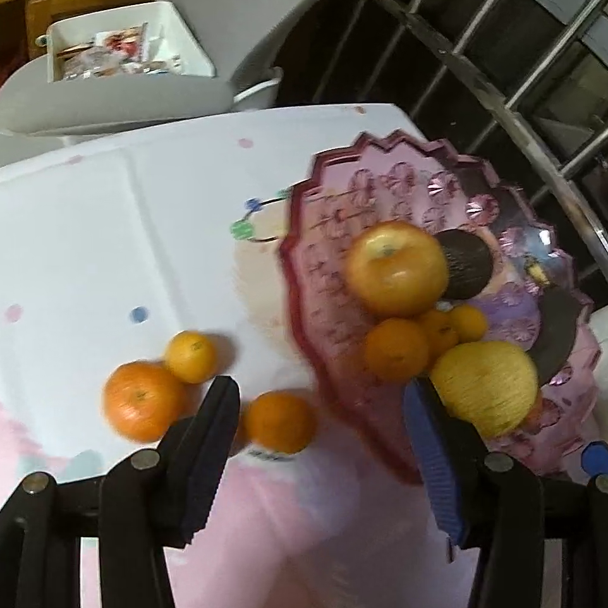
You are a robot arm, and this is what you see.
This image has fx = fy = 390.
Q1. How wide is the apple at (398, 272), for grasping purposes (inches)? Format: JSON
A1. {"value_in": 2.5}

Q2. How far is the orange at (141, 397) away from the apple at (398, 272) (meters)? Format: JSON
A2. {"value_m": 0.158}

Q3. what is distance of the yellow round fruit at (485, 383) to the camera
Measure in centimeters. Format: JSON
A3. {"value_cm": 19.5}

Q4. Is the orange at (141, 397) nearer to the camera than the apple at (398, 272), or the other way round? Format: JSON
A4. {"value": "orange"}

